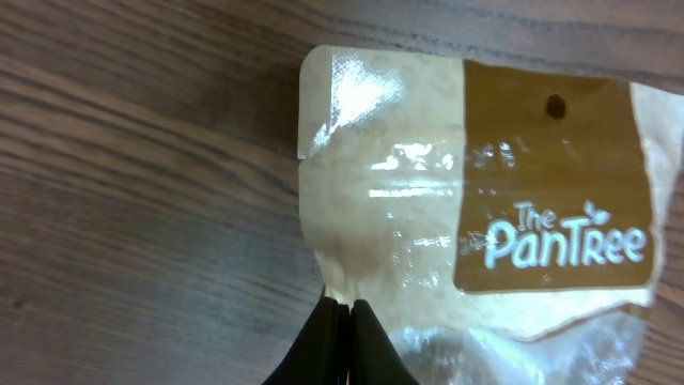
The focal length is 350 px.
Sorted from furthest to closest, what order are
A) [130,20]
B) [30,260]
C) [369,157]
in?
[30,260]
[130,20]
[369,157]

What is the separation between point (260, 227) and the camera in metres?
0.14

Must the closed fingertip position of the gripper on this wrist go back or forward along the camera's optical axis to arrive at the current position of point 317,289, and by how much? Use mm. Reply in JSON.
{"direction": "forward", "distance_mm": 53}

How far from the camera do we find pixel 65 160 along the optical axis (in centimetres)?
12.8

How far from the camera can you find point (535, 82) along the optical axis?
10.2 cm

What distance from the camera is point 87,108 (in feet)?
0.40

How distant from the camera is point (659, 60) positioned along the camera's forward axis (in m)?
0.13

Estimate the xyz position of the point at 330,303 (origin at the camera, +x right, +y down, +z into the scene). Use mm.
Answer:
(-3, 28, 88)

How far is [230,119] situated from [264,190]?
0.03 meters

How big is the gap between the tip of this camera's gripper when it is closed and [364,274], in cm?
1.5

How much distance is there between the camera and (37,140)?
12.5 centimetres

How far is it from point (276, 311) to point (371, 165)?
0.09m

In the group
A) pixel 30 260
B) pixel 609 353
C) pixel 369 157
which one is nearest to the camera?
pixel 369 157

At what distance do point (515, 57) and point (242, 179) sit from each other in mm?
112

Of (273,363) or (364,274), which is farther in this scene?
(273,363)

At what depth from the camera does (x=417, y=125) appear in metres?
0.09

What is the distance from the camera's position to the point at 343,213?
0.09 metres

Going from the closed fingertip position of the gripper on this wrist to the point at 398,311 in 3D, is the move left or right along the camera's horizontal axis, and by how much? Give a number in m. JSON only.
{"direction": "right", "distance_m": 0.018}

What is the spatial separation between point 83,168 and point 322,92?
104 mm

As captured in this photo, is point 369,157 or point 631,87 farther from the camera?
point 631,87

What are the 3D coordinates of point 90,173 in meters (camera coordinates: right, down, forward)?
(-0.096, -0.007, 0.130)

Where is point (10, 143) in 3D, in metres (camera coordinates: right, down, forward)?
(-0.122, -0.018, 0.125)

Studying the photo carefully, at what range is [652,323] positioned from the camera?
164 mm

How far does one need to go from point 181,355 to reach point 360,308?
114mm

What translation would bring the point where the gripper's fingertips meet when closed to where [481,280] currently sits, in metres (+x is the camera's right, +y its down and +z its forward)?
(0.041, -0.008, 0.005)

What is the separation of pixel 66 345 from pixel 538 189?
197 millimetres

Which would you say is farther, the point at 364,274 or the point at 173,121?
the point at 173,121
